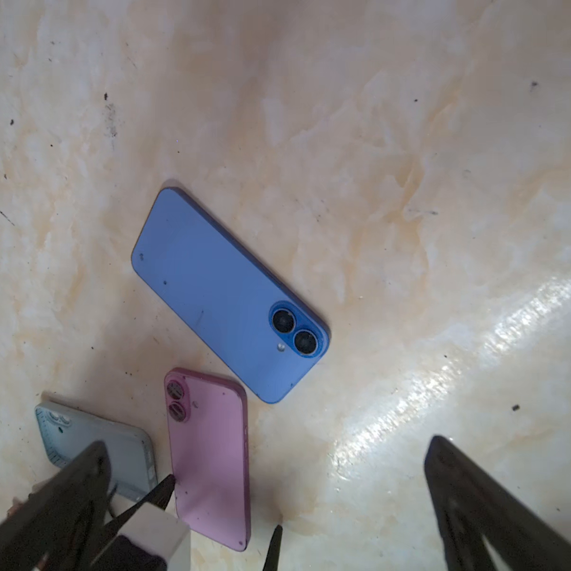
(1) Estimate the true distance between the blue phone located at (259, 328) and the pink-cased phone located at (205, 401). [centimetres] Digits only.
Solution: 7.8
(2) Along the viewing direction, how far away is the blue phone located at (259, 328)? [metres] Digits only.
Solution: 0.206
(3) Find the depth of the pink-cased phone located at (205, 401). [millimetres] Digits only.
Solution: 241
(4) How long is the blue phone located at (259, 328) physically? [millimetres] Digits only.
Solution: 144
